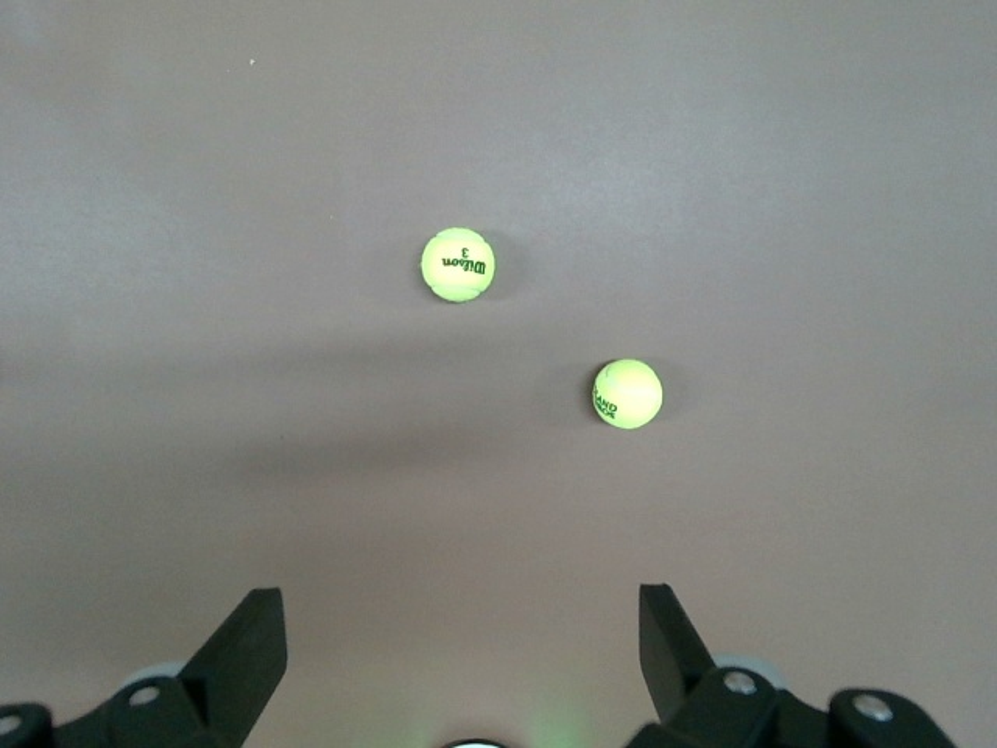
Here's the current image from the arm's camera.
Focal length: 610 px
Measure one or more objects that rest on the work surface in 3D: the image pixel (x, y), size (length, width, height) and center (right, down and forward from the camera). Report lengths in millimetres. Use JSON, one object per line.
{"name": "yellow tennis ball", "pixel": [627, 393], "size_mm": [62, 62, 63], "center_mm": [124, 16, 597]}

